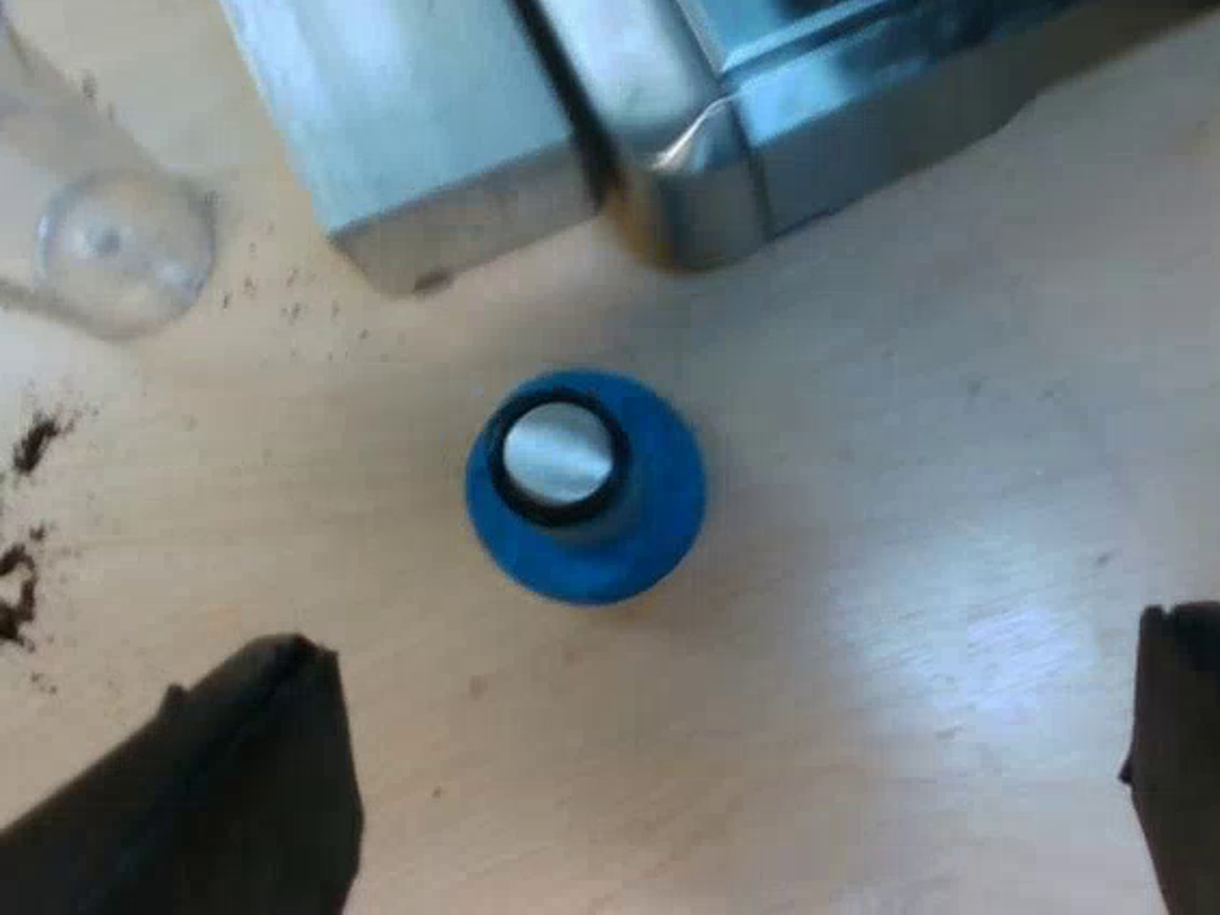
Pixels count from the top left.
Input: Moving sideways at a steady speed, the espresso machine @ [864, 31] would exit the picture slowest by heading which way, left or right?
Output: left
Input: Suppose a robot must pull the espresso machine @ [864, 31], not push it, so it lines up with the image centre. Which side of the espresso machine @ [864, 31] should the gripper hold, left or right?
Output: left
